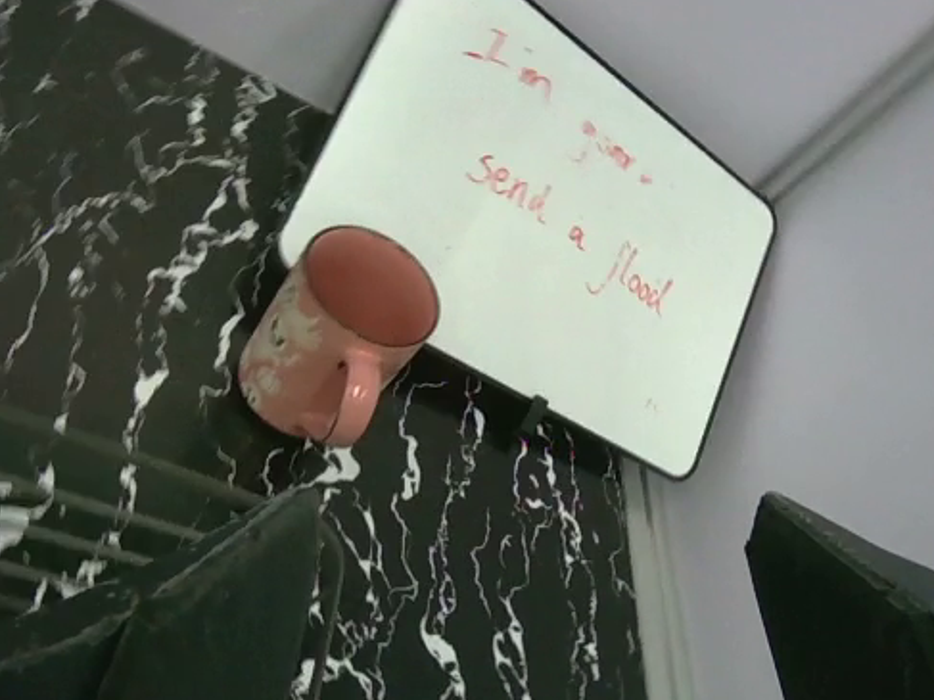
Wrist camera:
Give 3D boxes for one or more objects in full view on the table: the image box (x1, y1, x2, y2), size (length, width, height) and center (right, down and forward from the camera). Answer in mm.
pink mug: [238, 226, 439, 447]; [119, 83, 118]; [-92, 9, 469] mm

